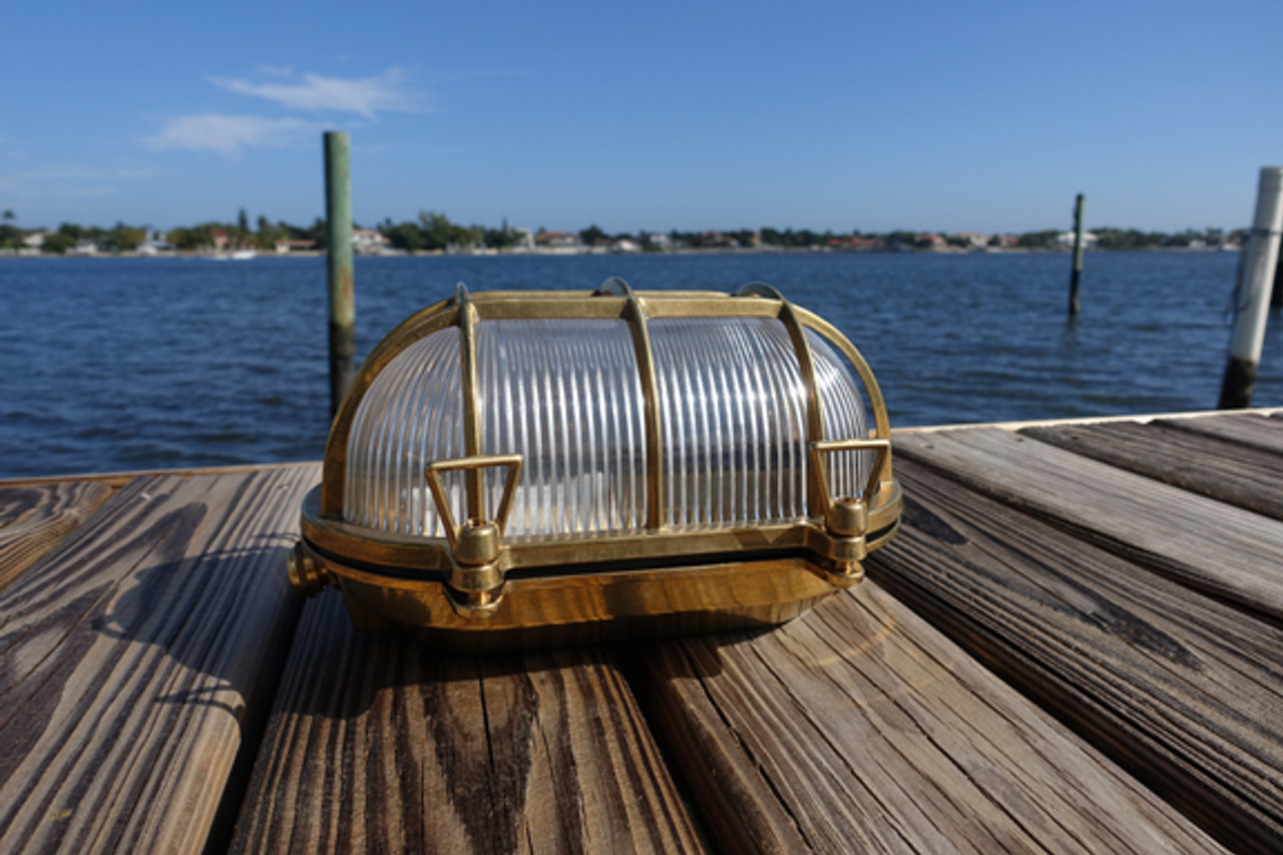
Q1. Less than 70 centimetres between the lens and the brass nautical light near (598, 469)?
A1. Yes

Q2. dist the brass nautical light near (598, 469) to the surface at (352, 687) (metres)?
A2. 0.135 metres

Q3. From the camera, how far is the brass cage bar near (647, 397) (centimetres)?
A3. 41.0 centimetres

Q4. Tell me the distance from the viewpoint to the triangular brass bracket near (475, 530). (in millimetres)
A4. 359 millimetres

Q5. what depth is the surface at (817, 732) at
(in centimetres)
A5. 39.1 centimetres

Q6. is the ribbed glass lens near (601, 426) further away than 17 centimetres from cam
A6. Yes

